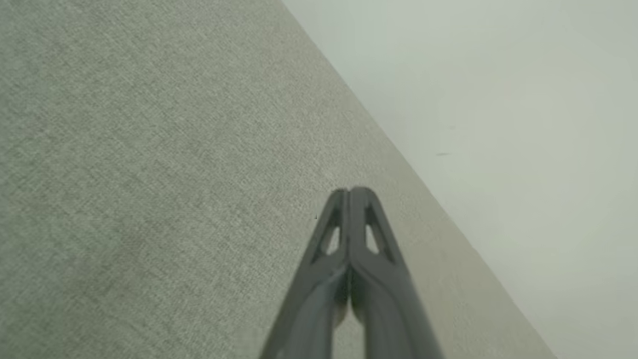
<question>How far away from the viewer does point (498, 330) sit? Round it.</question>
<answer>0.44 m</answer>
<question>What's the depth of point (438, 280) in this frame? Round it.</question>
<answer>0.36 m</answer>
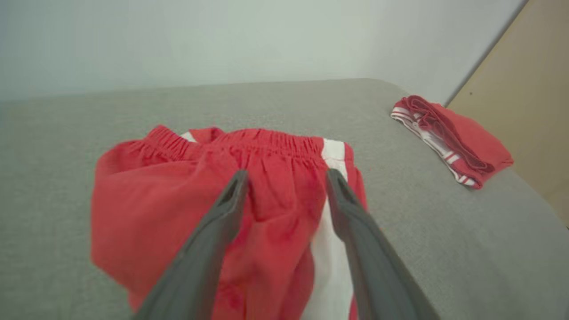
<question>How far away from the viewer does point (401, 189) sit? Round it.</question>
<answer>0.25 m</answer>
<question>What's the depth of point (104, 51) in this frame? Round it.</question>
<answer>0.36 m</answer>
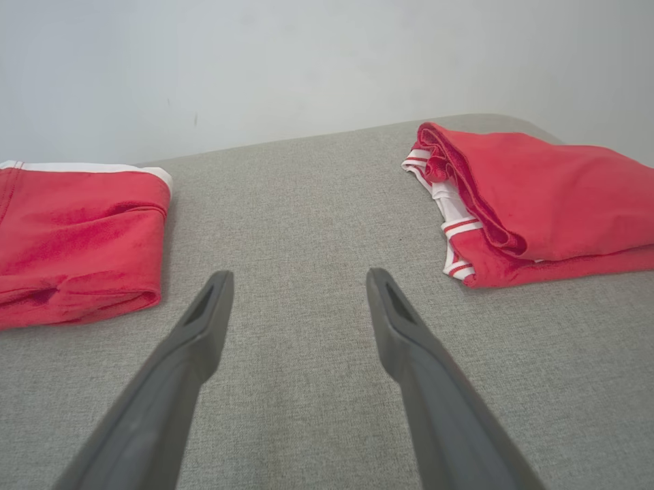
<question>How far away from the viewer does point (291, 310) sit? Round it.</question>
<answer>0.21 m</answer>
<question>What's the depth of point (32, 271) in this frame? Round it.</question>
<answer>0.22 m</answer>
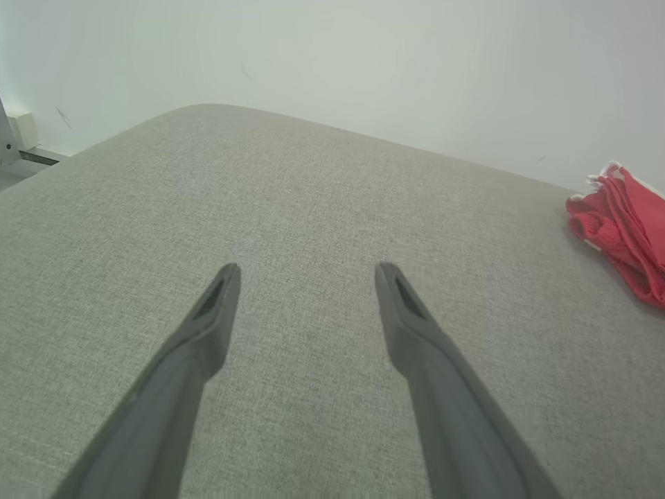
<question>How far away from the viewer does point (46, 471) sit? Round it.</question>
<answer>0.13 m</answer>
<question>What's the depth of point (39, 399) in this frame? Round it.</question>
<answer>0.15 m</answer>
